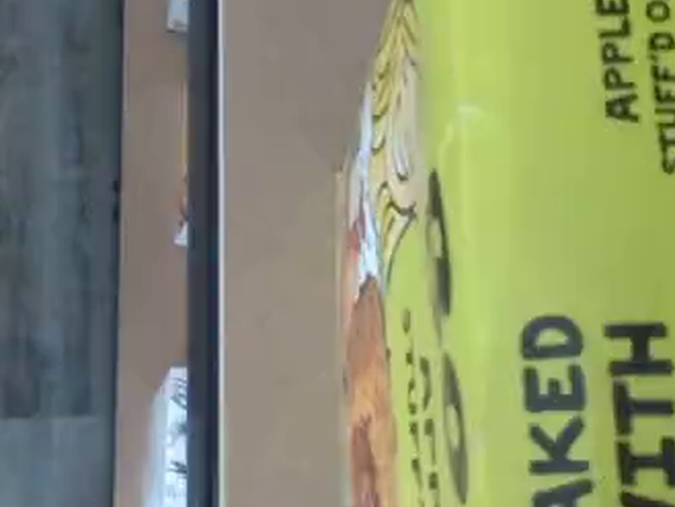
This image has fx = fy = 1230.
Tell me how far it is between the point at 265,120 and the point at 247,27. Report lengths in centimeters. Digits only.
2.5
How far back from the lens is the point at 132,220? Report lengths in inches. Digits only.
37.7
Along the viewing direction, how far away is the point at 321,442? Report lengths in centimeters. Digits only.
28.5
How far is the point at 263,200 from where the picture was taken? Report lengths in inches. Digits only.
11.6
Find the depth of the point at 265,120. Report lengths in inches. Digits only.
11.8
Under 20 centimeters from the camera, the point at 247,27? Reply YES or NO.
NO
